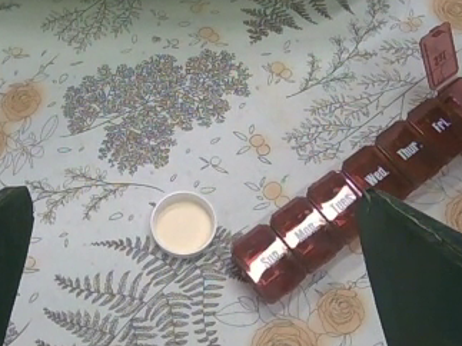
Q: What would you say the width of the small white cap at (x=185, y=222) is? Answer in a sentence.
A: Measured across, the small white cap at (x=185, y=222) comes to 0.041 metres.
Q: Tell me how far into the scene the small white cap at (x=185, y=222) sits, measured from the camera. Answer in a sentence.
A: The small white cap at (x=185, y=222) is at a depth of 0.347 metres.
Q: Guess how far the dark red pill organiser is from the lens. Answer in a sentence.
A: The dark red pill organiser lies at roughly 0.319 metres from the camera.
